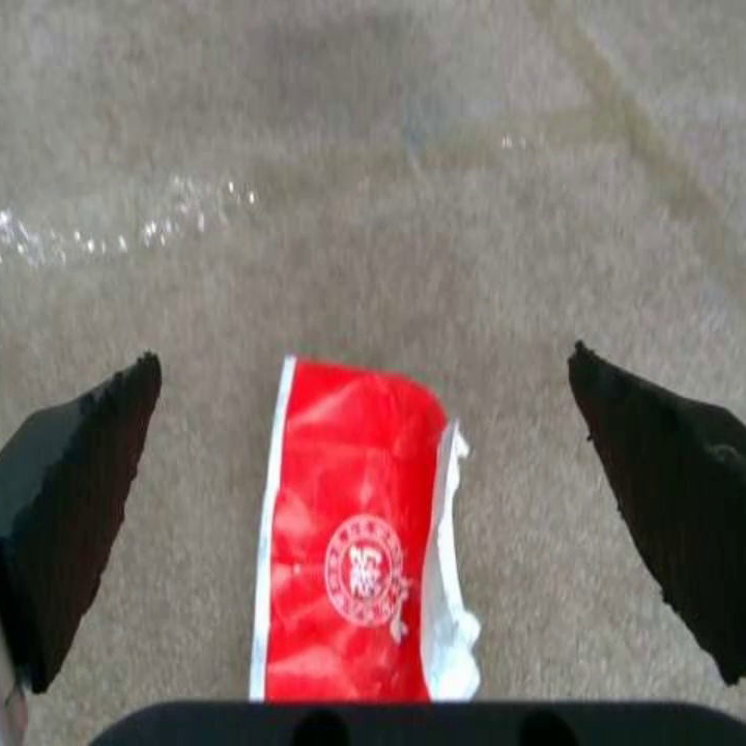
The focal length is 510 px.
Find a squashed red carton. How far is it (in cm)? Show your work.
Position in the image: (353, 539)
Opposite edges: (260, 528), (452, 532)
Apparent span = √((452 - 260)² + (532 - 528)²) = 192 px
Physical span ≈ 9.5 cm
Distance = focal length · physical span / apparent span = 510 · 9.5 / 192 = 25.2 cm
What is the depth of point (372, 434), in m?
0.269
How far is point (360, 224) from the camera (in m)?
0.358
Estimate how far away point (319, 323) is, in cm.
31.9
